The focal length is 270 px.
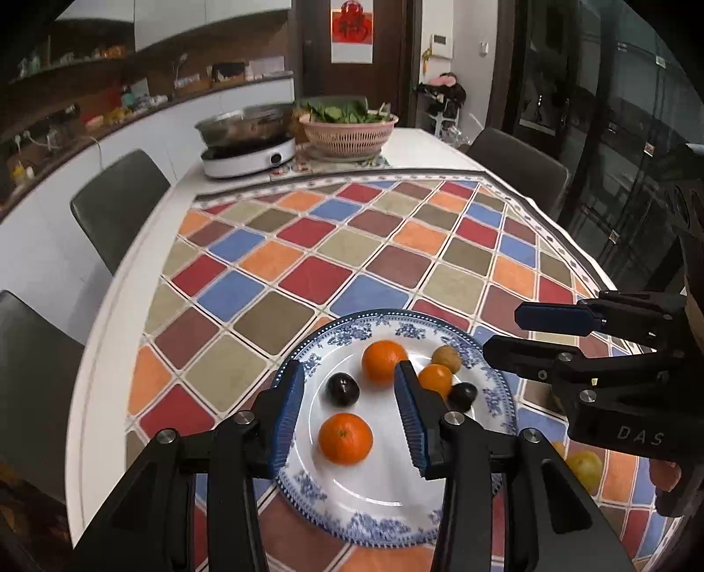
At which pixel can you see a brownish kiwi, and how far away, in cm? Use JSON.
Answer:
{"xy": [445, 358], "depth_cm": 22.4}

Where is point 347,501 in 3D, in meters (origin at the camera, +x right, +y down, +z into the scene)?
(-0.001, 0.150, 0.161)

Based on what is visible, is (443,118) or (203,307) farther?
(443,118)

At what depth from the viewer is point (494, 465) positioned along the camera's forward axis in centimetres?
6.2

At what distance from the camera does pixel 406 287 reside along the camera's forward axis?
31.8 centimetres

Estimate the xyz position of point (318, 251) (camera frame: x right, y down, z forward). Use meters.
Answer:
(-0.041, -0.066, 0.364)

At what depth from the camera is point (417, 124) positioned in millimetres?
1828

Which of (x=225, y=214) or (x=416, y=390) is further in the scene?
(x=225, y=214)

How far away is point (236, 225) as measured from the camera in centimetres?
41.5

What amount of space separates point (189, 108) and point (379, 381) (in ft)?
6.19

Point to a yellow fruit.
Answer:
[585,469]

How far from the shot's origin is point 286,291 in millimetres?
313

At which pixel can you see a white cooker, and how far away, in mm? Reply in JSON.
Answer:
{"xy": [249, 154], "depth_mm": 513}

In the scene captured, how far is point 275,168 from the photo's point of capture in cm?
59.4

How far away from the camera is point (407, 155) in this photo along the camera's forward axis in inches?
26.17

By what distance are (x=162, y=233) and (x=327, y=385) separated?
1.439 ft

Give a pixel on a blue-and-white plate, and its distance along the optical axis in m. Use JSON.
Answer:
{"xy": [387, 530], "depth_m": 0.140}

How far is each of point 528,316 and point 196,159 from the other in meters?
1.96

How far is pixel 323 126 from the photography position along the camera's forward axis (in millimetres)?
504

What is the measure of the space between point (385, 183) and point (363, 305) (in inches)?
13.08

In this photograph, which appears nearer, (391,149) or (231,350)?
(231,350)
